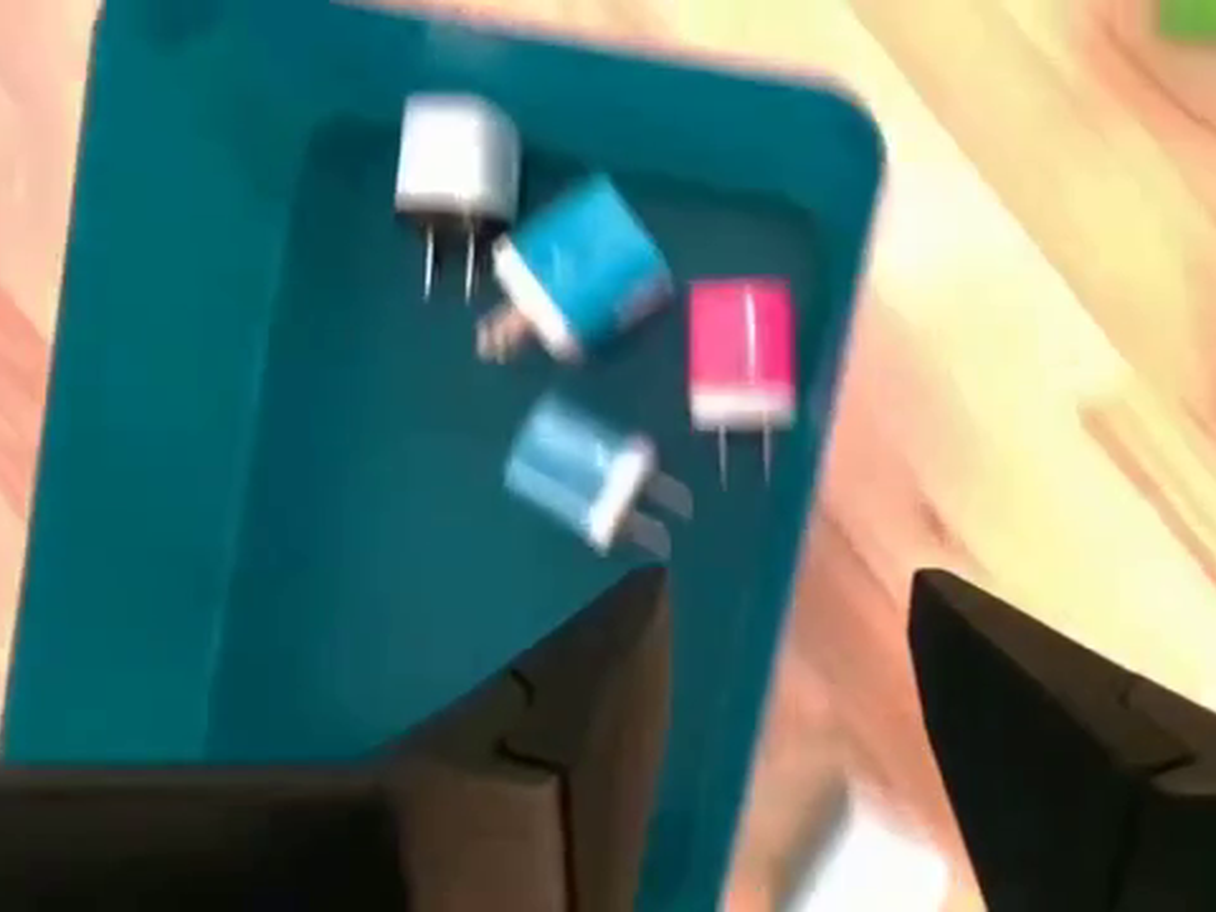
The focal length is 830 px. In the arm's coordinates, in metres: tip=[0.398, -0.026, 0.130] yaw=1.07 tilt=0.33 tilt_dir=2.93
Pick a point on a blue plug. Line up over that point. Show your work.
Blue plug: at (581, 269)
Spot straight below the gripper: (793, 529)
Offset right in the picture ≈ -0.056 m
Offset up in the picture ≈ 0.064 m
Picture right, in the arm's axes = (cos(yaw), sin(yaw)) = (cos(1.07), sin(1.07)) = (0.480, 0.877)
Picture up, in the arm's axes = (-sin(yaw), cos(yaw)) = (-0.877, 0.480)
Move = offset right * picture right + offset up * picture up = -0.056 * (0.480, 0.877) + 0.064 * (-0.877, 0.480) = (-0.083, -0.018) m
New position = tip + move = (0.398, -0.026) + (-0.083, -0.018) = (0.315, -0.044) m
Distance to move = sqrt((-0.083)^2 + (-0.018)^2) = 0.085 m
Lined up before moving (within 0.02 m)? 0.085 >= 0.02, so no
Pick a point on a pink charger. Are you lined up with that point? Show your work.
Pink charger: at (746, 391)
Spot straight below the gripper: (793, 529)
Offset right in the picture ≈ -0.012 m
Offset up in the picture ≈ 0.032 m
Picture right, in the arm's axes = (cos(yaw), sin(yaw)) = (cos(1.07), sin(1.07)) = (0.480, 0.877)
Picture up, in the arm's axes = (-sin(yaw), cos(yaw)) = (-0.877, 0.480)
Move = offset right * picture right + offset up * picture up = -0.012 * (0.480, 0.877) + 0.032 * (-0.877, 0.480) = (-0.034, 0.005) m
New position = tip + move = (0.398, -0.026) + (-0.034, 0.005) = (0.364, -0.021) m
Distance to move = sqrt((-0.034)^2 + 0.005^2) = 0.034 m
Lined up (within 0.02 m)? 0.034 >= 0.02, so no
